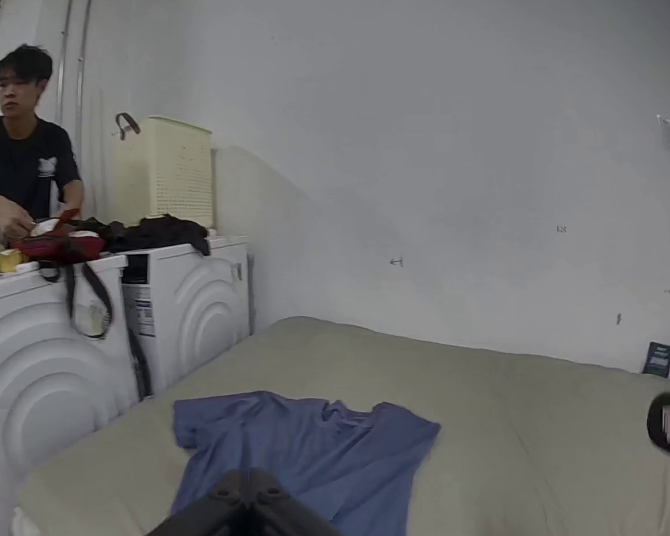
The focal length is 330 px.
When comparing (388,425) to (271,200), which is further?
(271,200)

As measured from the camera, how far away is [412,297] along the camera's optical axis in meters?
1.267

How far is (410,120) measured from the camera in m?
1.194

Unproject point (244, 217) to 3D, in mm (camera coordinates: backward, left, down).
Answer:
(-1427, 394, -235)

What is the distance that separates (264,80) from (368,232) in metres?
0.814

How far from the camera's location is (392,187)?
1.246 m

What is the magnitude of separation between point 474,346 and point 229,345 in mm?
958

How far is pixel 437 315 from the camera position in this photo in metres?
1.242

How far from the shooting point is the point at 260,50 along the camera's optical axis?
4.265 feet

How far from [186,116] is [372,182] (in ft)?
3.203

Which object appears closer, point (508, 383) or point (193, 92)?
point (508, 383)

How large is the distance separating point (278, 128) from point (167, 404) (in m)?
1.168

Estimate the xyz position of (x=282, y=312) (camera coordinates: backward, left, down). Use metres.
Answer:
(-1.429, 0.232, 0.198)

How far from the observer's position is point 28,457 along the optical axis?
37.2 centimetres

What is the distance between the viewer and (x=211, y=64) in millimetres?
1370

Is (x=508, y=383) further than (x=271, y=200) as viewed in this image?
No

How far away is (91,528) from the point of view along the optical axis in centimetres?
25.5
